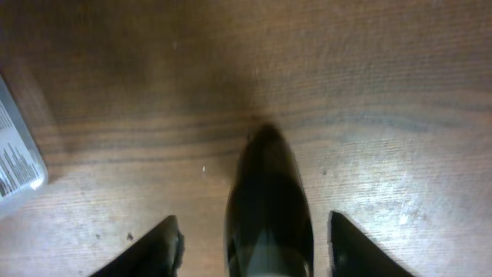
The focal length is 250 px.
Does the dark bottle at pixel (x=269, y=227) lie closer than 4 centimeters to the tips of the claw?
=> Yes.
